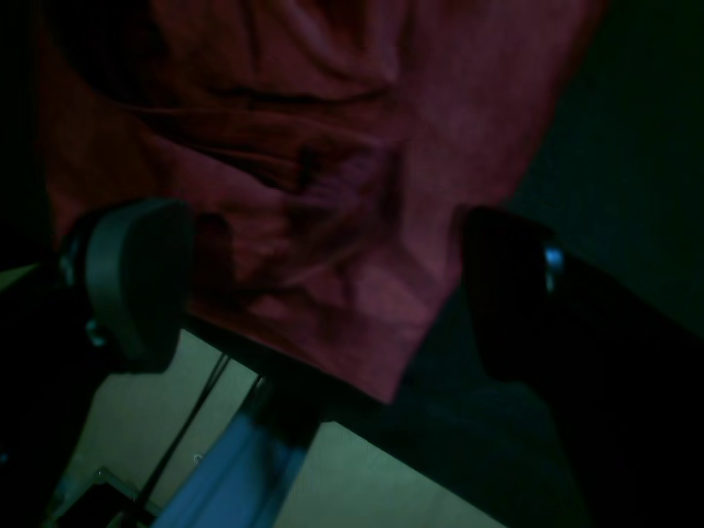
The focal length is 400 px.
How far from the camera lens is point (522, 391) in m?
0.192

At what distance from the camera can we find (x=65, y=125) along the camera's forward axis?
0.589 feet

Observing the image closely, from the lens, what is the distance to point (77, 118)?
7.01 inches

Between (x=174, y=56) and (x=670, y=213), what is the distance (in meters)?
0.203

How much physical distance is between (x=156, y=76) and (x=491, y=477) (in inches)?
9.85

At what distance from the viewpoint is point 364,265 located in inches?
6.91

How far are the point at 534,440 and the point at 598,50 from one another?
16.6cm

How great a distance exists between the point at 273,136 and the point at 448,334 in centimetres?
11.8

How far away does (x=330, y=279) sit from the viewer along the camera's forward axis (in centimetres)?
18.3

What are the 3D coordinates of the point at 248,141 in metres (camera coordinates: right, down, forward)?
(-0.045, -0.053, 0.170)

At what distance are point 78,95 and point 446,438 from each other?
24.4 centimetres

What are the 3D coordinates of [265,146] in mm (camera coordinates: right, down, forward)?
(-37, -50, 170)

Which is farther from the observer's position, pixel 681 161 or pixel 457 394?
pixel 457 394

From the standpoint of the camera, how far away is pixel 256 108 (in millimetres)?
165

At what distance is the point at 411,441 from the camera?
8.51 inches

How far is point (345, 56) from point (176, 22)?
0.237ft

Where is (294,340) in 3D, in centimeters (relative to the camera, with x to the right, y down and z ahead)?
(-2.9, 3.8, 20.0)

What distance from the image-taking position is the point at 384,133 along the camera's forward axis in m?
0.160

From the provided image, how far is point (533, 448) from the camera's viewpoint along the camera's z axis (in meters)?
0.199
